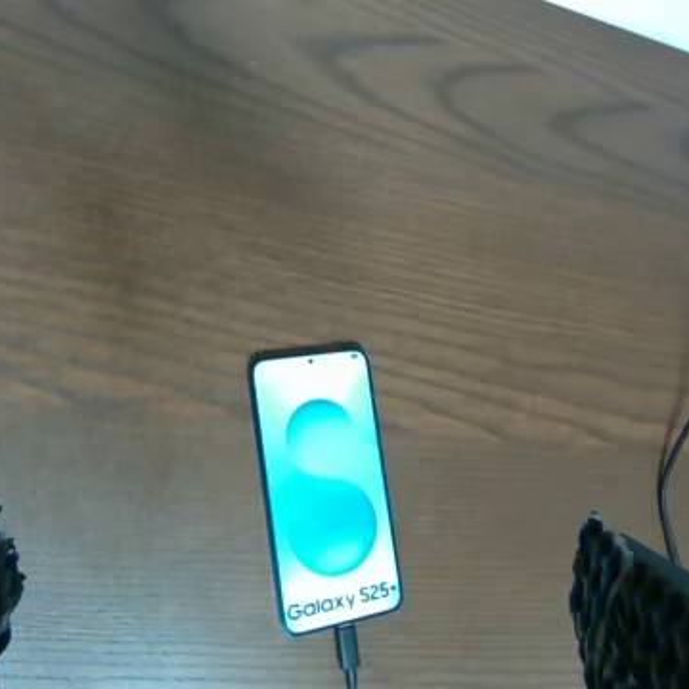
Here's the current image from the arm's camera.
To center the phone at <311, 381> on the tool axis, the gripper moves 0.5 centimetres to the right and 11.0 centimetres down.
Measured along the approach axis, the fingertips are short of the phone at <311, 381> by 25.1 centimetres.
